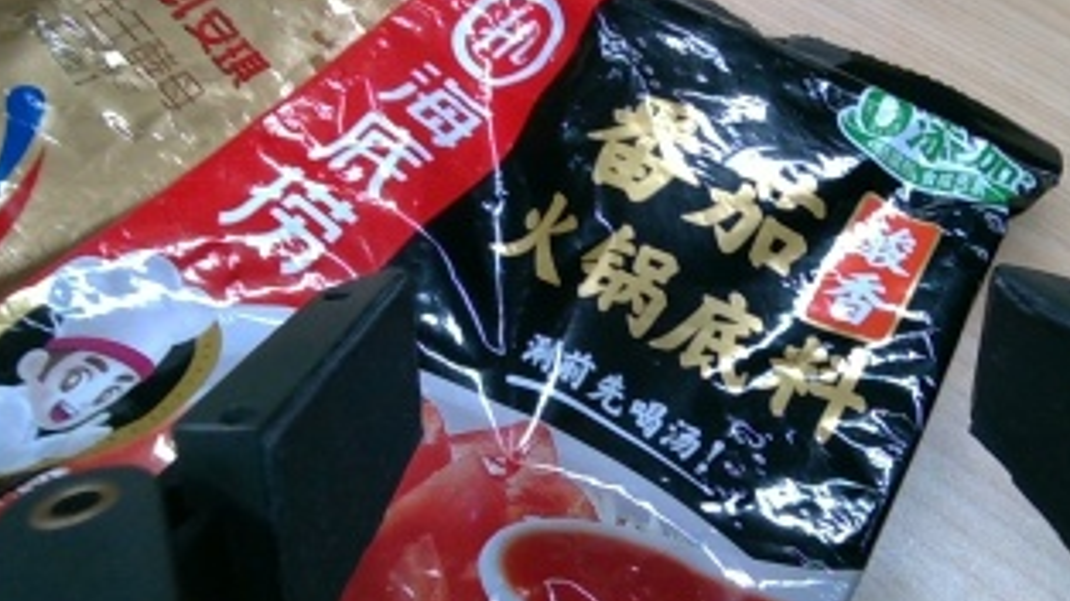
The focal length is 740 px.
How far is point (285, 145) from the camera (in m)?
0.143
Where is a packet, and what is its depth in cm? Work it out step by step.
Position in the image: (688, 227)
Opposite edges: (203, 165), (889, 504)
Span in pixels = √((889 − 203)² + (504 − 165)²) = 765 px
True span ≈ 13.5 cm
Distance = focal length × true span ÷ span in pixels = 740 × 13.5 ÷ 765 = 13.1 cm
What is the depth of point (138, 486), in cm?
5.9
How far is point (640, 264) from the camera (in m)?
0.135
